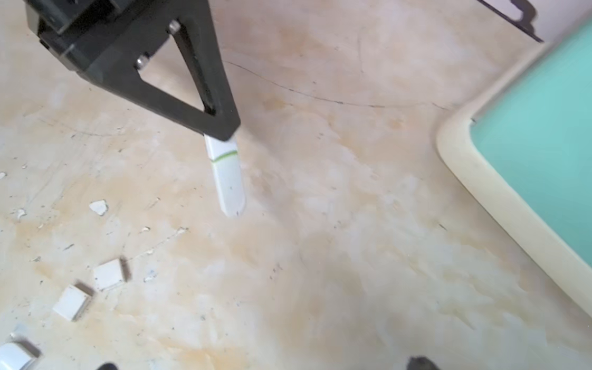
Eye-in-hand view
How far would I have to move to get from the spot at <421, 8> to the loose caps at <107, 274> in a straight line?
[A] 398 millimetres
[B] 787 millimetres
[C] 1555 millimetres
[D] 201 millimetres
A
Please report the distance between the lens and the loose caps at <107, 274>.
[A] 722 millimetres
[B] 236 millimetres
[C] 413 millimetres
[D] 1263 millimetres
B
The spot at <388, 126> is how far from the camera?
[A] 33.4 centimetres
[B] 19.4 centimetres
A
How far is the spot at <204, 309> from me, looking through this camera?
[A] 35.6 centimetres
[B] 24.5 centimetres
B
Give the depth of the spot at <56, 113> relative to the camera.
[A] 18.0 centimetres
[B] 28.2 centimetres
B
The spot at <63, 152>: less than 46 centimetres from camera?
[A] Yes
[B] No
A
